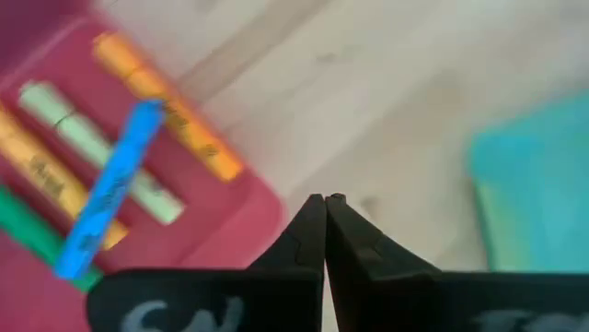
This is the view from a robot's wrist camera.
- I need to know: is the spot at pixel (406, 140) nearer the camera than the spot at pixel (307, 277) is? Write 1 for yes and 0 for no.
- 0
- how far between the spot at pixel (66, 141) and the spot at pixel (406, 140)
Report lengths in millimeters. No need to be exact.
- 251 mm.
- Tell me the distance from the camera to the spot at pixel (225, 157). Report lengths in millimeters. No need to be exact.
- 203 mm.
- How far does the spot at pixel (522, 119) lie from the point of view of this shot (millimeters)? No need to be exact.
- 268 mm.
